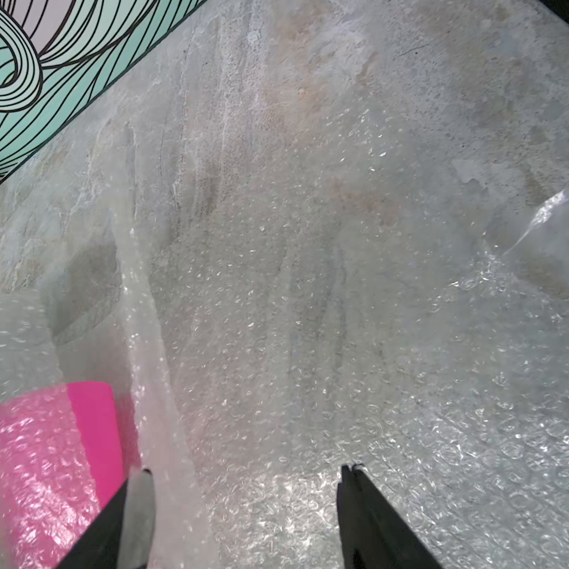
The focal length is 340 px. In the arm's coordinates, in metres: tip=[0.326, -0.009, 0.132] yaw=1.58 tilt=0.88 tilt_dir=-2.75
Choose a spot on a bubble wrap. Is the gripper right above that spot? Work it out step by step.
Bubble wrap: pixel (400, 338)
Going straight down, the gripper lands at: (323, 454)
Error right in the picture ≈ 0.051 m
Error up in the picture ≈ 0.064 m
Picture right, in the arm's axes = (cos(yaw), sin(yaw)) = (cos(1.58), sin(1.58)) = (-0.009, 1.000)
Picture up, in the arm's axes = (-sin(yaw), cos(yaw)) = (-1.000, -0.009)
Move = error right * picture right + error up * picture up = 0.051 * (-0.009, 1.000) + 0.064 * (-1.000, -0.009) = (-0.064, 0.050) m
Goal = tip + move = (0.326, -0.009) + (-0.064, 0.050) = (0.262, 0.041) m
Distance to move = sqrt((-0.064)^2 + 0.050^2) = 0.081 m
Lined up (within 0.02 m)? 0.081 >= 0.02, so no
